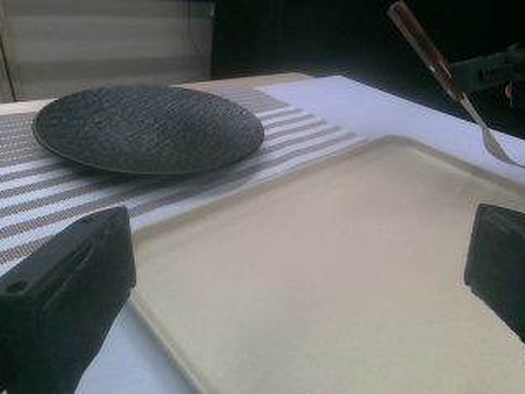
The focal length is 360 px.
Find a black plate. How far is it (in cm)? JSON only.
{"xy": [141, 128], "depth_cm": 36.2}
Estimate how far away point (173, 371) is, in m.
0.166
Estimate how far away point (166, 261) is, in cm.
22.1
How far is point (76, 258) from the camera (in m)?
0.067
